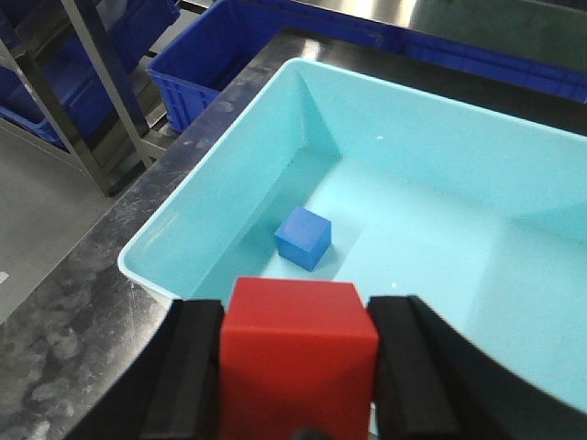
> Depth comparison between the red cube at (x=298, y=335) and the bench at (x=83, y=348): which is farther?
bench
> How far is the spot at (x=82, y=113) from where the picture was taken in centimetres? Just the number.
133.8
> Report the depth value at the spot at (x=60, y=356). [centimetres] Just the number.
35.7
> Tell me the distance between the red cube at (x=298, y=335) and the tub at (x=212, y=183). [centimetres] Just the number.
27.0
> camera to the tub at (x=212, y=183) distance pls
[centimetres] Just the number.
35.3
> Could you check if the spot at (x=16, y=258) is closer to the camera than 80 centimeters? True or false?
False
> Estimate, in the real 3D scene, the distance from the bench at (x=83, y=348) to the spot at (x=82, y=113). [centimetres] Just the number.
114.2
